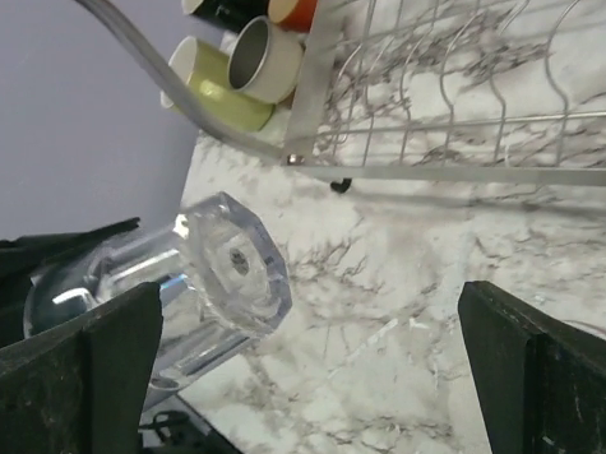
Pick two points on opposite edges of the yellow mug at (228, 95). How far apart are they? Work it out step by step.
Physical size ≈ 12.6 cm
Edge pixels: (180, 44), (259, 128)
Size in the image = √((259 − 180)² + (128 − 44)²) = 115 px
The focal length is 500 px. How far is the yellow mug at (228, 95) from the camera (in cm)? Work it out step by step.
Depth = focal length × physical size ÷ size in the image = 500 × 12.6 ÷ 115 = 54.8 cm
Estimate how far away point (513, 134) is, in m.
0.343
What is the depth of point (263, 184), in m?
0.579
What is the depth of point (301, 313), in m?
0.475
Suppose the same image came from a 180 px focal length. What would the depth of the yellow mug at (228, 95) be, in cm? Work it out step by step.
Depth = focal length × physical size ÷ size in the image = 180 × 12.6 ÷ 115 = 19.7 cm
